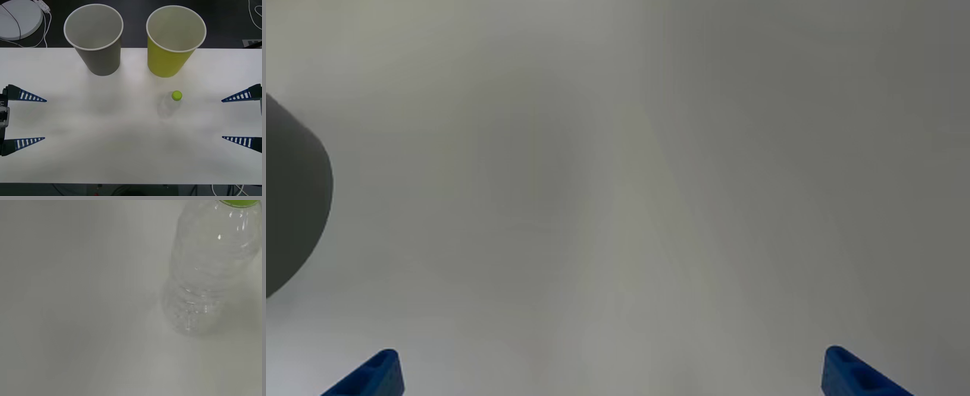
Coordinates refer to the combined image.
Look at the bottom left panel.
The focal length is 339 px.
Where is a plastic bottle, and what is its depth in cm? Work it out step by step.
Location: (213, 256)
Opposite edges: (178, 221), (250, 262)
Size in the image = sqrt((250 - 178)**2 + (262 - 221)**2) = 83 px
Real size ~ 5.9 cm
Distance from the camera = focal length * real size / size in the image = 339 * 5.9 / 83 = 24.1 cm
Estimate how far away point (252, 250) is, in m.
0.229
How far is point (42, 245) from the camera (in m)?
0.394
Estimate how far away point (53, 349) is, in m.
0.348
